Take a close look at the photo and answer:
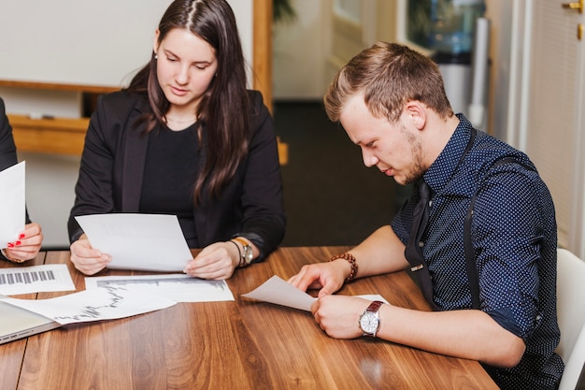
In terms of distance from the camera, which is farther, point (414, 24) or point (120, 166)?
point (414, 24)

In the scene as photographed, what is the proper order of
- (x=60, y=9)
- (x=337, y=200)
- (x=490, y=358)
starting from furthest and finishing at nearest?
1. (x=337, y=200)
2. (x=60, y=9)
3. (x=490, y=358)

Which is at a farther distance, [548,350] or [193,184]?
[193,184]

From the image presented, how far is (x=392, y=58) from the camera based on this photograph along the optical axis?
181cm

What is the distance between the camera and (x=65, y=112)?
373cm

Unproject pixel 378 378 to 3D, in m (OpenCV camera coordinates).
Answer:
(0.16, 0.33, 1.53)

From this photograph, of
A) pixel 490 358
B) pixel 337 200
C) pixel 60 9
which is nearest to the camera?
pixel 490 358

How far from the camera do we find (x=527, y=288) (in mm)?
1612

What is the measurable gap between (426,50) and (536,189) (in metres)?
4.04

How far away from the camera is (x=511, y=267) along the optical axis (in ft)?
5.31

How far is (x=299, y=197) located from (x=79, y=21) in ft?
8.18

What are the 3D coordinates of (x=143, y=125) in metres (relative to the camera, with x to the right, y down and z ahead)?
(-0.44, -0.20, 2.50)

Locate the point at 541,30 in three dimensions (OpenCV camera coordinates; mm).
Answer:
(1257, -830, 4262)

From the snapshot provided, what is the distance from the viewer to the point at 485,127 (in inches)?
197

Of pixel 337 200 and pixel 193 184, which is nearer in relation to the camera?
pixel 193 184

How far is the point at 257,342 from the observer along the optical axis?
1.67 metres

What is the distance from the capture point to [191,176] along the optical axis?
2.52 metres

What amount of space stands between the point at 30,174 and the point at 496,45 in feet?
8.89

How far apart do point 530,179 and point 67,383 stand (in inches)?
38.3

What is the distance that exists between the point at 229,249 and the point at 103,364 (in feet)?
1.98

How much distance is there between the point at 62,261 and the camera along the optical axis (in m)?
2.16

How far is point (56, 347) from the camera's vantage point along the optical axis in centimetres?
163

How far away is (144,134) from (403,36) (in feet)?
14.0
